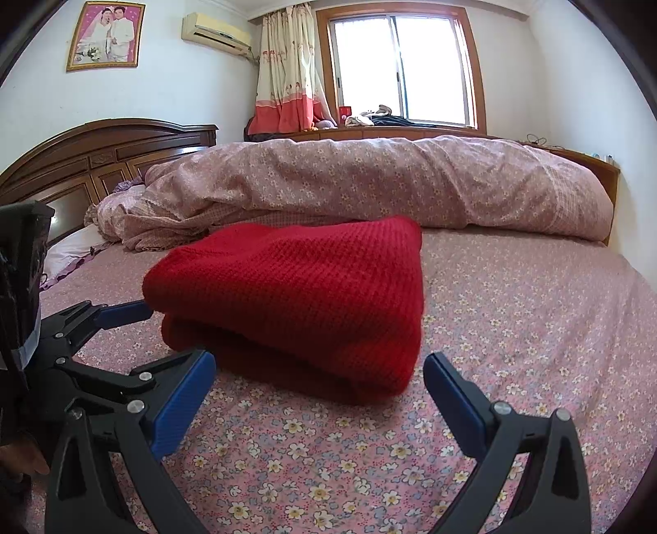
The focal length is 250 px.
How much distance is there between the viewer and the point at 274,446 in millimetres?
131

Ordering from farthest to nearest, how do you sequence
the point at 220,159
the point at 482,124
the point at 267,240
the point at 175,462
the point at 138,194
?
1. the point at 482,124
2. the point at 138,194
3. the point at 220,159
4. the point at 267,240
5. the point at 175,462

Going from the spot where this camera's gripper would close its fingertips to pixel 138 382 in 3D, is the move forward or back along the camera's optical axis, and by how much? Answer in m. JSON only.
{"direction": "back", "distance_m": 0.041}

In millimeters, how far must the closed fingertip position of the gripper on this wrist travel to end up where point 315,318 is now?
20

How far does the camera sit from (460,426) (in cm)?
6.9

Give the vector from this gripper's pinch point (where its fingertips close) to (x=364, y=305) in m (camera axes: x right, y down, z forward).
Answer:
(0.025, -0.023, 0.011)

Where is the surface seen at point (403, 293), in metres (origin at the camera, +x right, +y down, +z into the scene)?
(0.055, 0.008, 0.154)

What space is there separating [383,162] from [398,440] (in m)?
0.392

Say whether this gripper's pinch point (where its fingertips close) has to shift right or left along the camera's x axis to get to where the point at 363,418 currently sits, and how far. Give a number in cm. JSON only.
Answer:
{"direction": "right", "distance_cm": 2.9}

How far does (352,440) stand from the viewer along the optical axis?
12.9cm

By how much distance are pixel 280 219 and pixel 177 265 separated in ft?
0.991

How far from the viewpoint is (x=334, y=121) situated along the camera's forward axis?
2.160m

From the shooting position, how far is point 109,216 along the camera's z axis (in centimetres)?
64.5

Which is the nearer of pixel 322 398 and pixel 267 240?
pixel 322 398

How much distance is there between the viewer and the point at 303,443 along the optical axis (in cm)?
13.4

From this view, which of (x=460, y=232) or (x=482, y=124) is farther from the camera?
(x=482, y=124)

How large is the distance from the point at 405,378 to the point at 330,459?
0.213ft

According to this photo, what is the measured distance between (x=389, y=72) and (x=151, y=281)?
2.870m

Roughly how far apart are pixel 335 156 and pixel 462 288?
0.957 feet

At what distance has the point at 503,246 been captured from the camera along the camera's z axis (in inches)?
12.98

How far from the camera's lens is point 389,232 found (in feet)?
0.675

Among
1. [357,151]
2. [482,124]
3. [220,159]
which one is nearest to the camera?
[357,151]

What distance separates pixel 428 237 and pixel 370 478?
366 millimetres

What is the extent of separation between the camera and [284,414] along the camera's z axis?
153 mm

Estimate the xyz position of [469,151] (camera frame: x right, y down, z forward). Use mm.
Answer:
(305, -261, 388)

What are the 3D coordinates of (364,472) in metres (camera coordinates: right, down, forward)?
(0.026, 0.107, 0.109)

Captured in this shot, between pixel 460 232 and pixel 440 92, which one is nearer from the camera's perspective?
pixel 460 232
